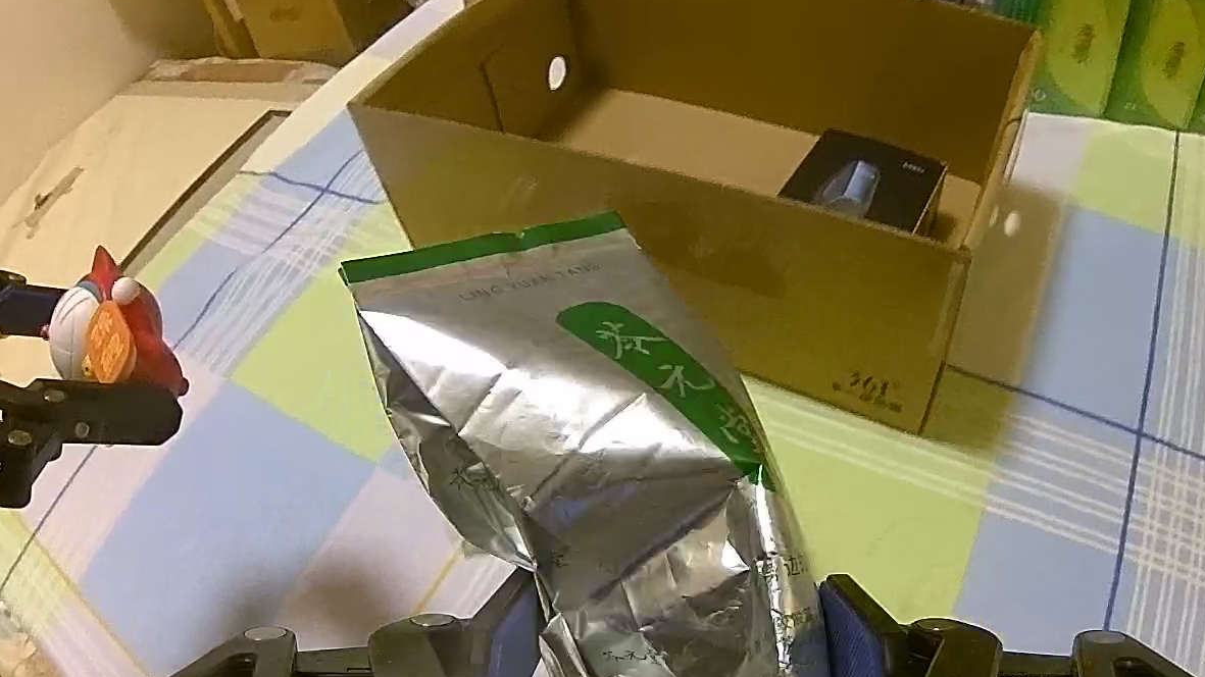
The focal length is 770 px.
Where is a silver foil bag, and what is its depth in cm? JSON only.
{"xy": [563, 407], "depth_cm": 12.5}
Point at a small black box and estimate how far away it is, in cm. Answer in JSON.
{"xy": [858, 177], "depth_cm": 41.4}
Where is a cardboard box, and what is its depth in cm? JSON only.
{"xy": [654, 85], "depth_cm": 53.3}
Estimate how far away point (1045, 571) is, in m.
0.323
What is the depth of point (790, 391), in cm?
39.2
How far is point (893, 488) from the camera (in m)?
0.356
